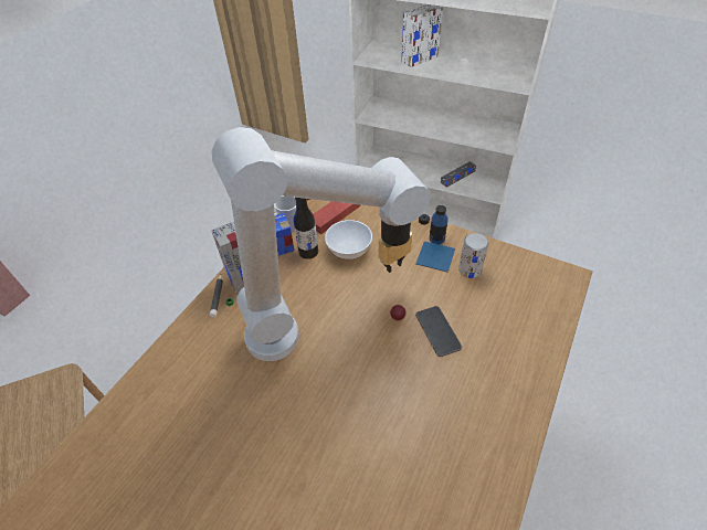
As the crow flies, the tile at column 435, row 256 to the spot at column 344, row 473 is 0.7 meters.
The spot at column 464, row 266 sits 1.4 meters from the camera.
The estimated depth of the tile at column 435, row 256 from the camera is 1.4 meters.
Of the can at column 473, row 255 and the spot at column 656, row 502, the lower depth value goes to the can at column 473, row 255.
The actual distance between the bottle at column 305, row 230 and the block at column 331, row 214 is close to 0.2 meters.
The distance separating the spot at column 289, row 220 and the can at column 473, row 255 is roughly 0.6 meters.
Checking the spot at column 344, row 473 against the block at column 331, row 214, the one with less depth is the spot at column 344, row 473.
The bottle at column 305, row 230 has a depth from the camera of 1.4 meters.
